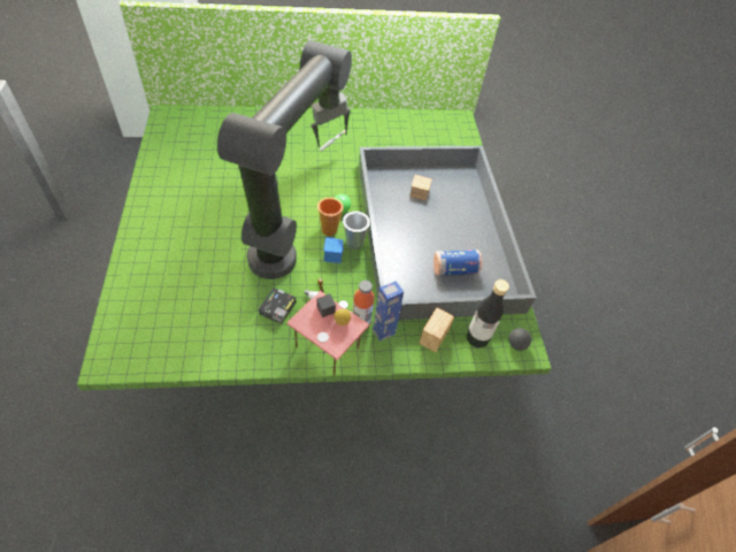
How far off is the cup near (355, 223) from whoever took this picture (m)? Just the number.
1.55
What's the camera depth reading for pixel (374, 178) (m)? Just the number.
1.74
The ball near (520, 339) — depth (m)? Just the number.
1.36
Find the distance between the block near (420, 188) and the camera. [m] Just the number.
1.67
Say the depth of pixel (162, 169). [m] Just the number.
1.70
What's the camera depth reading for pixel (703, 358) (m)? Just the number.
2.18
Need the farther of pixel (714, 308) and pixel (258, 397) from the camera.
pixel (714, 308)
